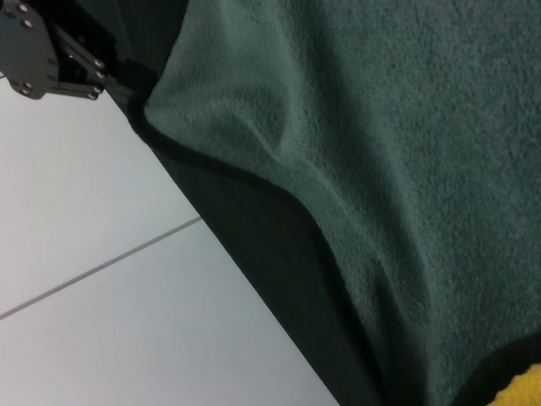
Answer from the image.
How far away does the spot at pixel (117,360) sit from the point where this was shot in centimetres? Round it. 44 cm
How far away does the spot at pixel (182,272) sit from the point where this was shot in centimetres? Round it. 48 cm
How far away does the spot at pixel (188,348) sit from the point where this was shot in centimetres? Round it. 44 cm
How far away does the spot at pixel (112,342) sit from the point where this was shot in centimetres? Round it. 45 cm
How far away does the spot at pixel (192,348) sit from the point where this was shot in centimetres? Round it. 44 cm
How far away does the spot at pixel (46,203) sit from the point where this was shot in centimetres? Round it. 55 cm
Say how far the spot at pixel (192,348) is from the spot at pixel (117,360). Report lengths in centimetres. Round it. 6 cm
